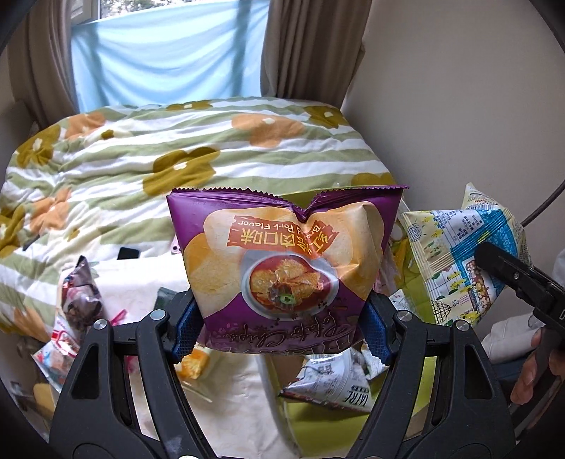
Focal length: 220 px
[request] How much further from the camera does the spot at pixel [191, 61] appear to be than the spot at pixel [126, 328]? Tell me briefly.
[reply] My estimate is 33.9 inches.
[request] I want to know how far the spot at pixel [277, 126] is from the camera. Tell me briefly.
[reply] Somewhere near 33.4 inches.
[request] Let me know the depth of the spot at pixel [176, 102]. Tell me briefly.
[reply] Its depth is about 42.2 inches.
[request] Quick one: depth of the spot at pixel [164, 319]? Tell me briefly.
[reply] Close to 2.7 inches.
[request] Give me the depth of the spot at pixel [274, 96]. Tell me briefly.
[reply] About 43.5 inches.
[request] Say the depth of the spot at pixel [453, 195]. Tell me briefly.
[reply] 24.0 inches or so.
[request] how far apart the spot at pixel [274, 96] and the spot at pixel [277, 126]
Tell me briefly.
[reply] About 15.9 inches.
